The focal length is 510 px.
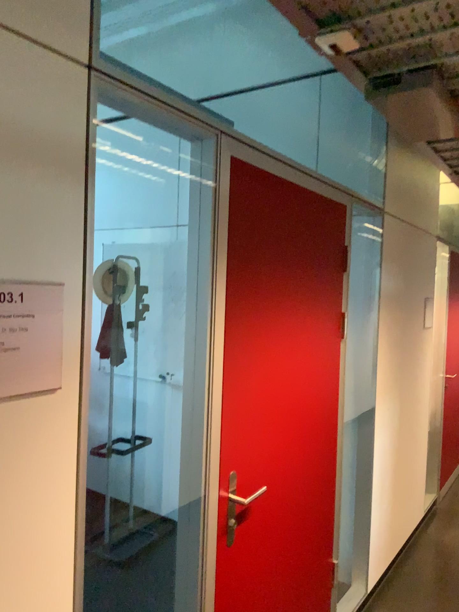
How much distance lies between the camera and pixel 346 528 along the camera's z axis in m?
2.76

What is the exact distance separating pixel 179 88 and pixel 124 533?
3.04m

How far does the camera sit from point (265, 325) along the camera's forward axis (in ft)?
5.58

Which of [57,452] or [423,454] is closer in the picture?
[57,452]

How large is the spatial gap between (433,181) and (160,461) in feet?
8.85

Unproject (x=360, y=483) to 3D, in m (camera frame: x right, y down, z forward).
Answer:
(0.70, 0.97, 2.69)

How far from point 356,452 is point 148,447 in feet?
4.89

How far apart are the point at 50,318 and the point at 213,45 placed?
9.56ft

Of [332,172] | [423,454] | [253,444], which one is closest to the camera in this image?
[253,444]

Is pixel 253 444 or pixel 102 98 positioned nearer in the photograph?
pixel 102 98

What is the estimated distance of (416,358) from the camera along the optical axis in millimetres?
3420

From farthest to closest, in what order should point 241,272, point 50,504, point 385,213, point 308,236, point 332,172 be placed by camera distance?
1. point 332,172
2. point 385,213
3. point 308,236
4. point 241,272
5. point 50,504

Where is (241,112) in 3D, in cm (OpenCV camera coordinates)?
(8, -119, 323)

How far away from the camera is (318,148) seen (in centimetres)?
294

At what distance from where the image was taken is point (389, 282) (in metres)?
2.77

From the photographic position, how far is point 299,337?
191cm

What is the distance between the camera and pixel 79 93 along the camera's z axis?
1041 mm

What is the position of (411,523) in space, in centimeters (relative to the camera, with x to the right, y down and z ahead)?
(130, 160, 362)

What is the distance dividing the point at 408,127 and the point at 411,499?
2815 millimetres

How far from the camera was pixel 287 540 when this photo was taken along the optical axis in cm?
189

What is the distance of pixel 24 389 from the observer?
961 millimetres

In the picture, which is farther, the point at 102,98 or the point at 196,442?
the point at 196,442

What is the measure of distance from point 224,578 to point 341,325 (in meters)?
1.13
